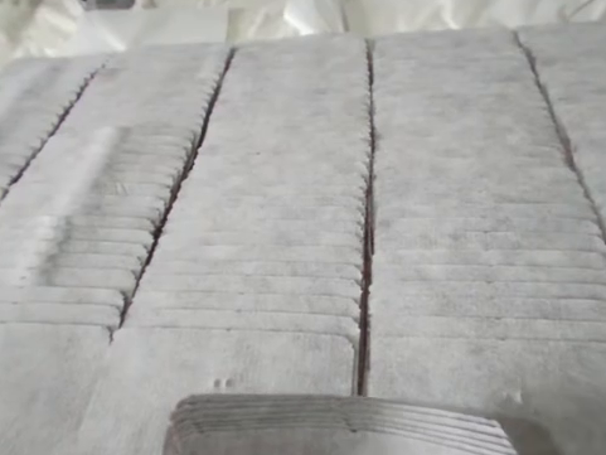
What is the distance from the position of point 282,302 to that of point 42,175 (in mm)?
293

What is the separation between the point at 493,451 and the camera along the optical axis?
0.501 feet

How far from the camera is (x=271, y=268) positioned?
0.947ft

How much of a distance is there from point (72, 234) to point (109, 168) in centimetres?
9.7

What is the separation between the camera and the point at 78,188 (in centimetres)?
37.5

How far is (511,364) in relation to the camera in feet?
0.723

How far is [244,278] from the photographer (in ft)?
0.935

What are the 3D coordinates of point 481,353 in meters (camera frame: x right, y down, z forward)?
(0.107, 0.100, 0.227)

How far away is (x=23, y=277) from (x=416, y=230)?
0.978 feet

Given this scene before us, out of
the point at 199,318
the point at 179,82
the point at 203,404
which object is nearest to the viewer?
the point at 203,404

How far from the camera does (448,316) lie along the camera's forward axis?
246 mm

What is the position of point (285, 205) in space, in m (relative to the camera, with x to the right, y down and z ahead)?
(-0.013, -0.022, 0.331)

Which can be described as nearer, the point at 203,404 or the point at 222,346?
the point at 203,404

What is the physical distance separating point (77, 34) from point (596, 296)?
74.9 centimetres

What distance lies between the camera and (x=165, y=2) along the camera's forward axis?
614mm

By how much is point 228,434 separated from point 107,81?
0.529 meters

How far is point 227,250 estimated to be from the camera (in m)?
0.305

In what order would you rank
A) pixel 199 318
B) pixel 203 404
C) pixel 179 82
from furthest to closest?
pixel 179 82
pixel 199 318
pixel 203 404

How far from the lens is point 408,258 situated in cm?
28.3

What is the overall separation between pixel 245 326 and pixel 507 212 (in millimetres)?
221

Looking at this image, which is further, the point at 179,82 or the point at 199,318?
the point at 179,82

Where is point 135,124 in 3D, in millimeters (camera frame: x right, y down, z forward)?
(-166, -133, 435)
